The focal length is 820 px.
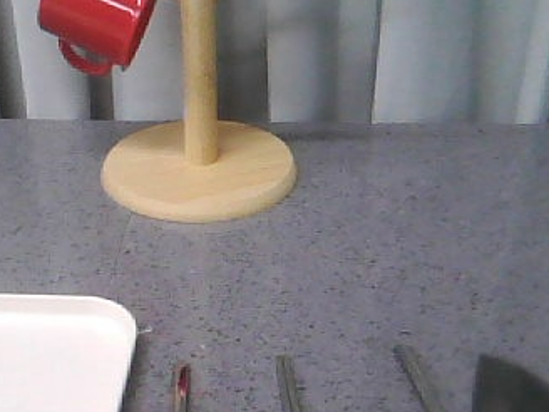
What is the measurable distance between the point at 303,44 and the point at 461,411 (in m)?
0.364

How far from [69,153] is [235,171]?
143 millimetres

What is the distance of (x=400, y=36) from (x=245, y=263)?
261mm

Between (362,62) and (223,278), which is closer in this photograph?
(223,278)

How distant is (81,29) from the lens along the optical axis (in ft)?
1.795

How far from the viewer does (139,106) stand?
716 millimetres

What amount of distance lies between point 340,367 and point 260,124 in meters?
0.316

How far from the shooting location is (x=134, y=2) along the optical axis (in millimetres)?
542

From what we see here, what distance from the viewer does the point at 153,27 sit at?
0.676m

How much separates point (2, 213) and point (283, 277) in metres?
0.210

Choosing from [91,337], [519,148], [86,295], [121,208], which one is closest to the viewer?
[91,337]

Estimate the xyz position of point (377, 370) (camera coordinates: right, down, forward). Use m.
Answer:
(0.054, 0.088, 0.445)

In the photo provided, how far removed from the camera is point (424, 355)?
0.457 m

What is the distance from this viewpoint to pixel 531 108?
71.4 cm

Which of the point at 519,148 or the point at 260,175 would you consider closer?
the point at 260,175

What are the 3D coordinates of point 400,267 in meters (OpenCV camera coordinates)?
(0.079, 0.039, 0.529)

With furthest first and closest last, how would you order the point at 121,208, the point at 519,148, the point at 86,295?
the point at 519,148, the point at 121,208, the point at 86,295

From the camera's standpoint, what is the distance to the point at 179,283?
0.506m

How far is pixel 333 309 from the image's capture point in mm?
490

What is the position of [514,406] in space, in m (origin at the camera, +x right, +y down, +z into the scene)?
(0.029, 0.025, 0.105)

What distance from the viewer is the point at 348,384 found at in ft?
1.428

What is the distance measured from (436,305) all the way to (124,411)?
0.640ft

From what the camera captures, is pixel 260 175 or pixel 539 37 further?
pixel 539 37
